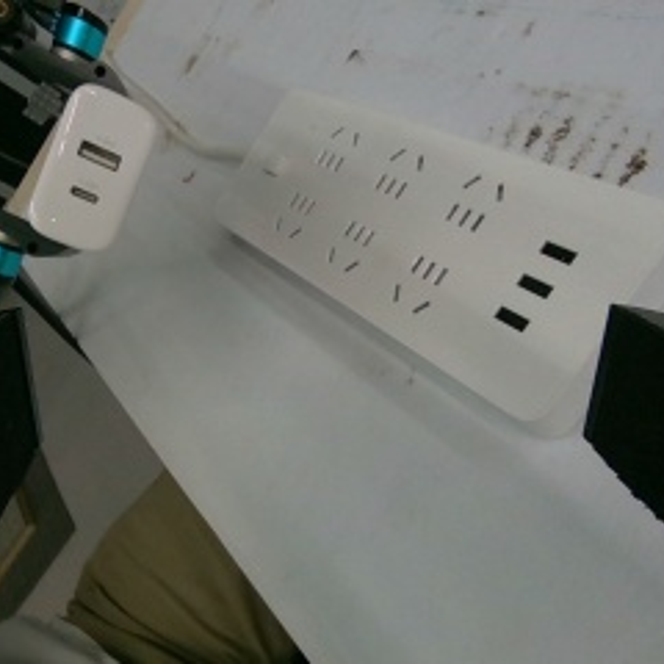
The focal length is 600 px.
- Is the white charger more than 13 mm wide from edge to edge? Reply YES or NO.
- YES
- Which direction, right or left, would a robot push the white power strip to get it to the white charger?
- Left
